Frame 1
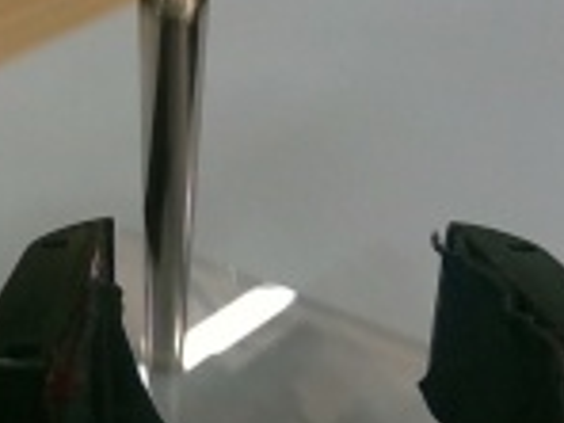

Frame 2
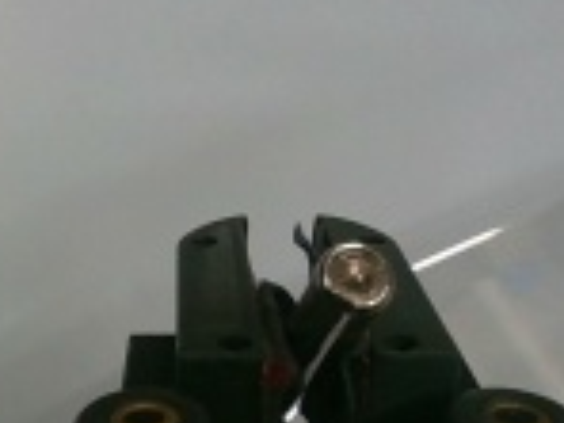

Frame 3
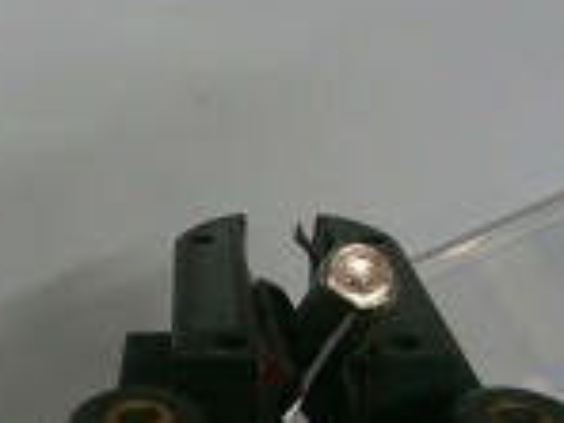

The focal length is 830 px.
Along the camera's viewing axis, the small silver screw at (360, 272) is 3 inches out.
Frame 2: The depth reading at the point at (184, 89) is 8 inches.
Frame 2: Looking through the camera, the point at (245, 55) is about 9 inches away.
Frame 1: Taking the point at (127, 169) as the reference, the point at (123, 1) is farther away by 2 inches.
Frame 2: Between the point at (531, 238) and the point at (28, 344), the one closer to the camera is the point at (28, 344).
